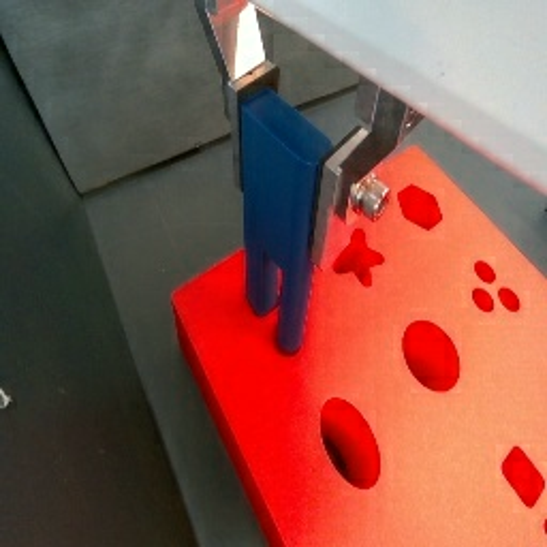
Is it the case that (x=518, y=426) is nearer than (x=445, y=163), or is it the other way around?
(x=518, y=426)

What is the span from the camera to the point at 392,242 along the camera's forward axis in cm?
23.7

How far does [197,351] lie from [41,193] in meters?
0.131

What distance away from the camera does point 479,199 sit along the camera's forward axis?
345 millimetres

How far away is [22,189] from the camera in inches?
7.49

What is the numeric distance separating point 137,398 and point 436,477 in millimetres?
174

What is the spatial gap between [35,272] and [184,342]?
0.285 ft

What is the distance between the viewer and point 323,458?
169 mm

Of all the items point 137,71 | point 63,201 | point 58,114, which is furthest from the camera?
point 137,71

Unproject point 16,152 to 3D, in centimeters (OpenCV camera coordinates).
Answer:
(-15.3, -5.6, 20.2)

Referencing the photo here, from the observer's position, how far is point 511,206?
1.134 ft

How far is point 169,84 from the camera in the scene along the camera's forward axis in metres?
0.304

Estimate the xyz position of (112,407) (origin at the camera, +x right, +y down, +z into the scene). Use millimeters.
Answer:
(-82, 52, 176)

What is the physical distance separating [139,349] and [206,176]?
0.140 m

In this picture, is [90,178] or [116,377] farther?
[90,178]

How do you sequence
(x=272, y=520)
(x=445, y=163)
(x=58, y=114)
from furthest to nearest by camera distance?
(x=445, y=163)
(x=58, y=114)
(x=272, y=520)

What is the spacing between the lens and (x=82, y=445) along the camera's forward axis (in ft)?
0.449

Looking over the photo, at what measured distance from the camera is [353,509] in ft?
0.525

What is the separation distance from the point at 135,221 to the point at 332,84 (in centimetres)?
25.1

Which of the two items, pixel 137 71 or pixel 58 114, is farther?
pixel 137 71

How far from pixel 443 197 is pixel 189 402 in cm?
22.5

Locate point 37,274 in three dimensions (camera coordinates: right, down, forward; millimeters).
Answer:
(-114, 0, 164)

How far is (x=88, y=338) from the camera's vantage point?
0.185 metres
